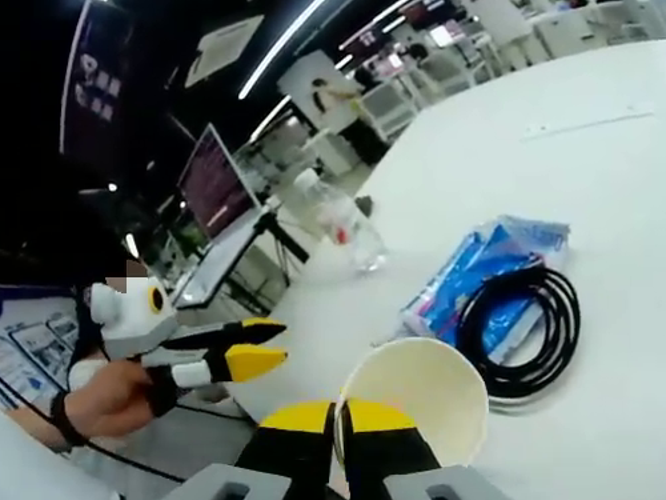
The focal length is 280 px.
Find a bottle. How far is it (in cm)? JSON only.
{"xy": [349, 230], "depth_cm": 39.3}
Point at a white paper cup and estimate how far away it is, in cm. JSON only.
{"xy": [420, 376], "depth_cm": 11.2}
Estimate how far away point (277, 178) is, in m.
4.974
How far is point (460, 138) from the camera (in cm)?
56.6
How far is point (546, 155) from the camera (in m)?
0.313
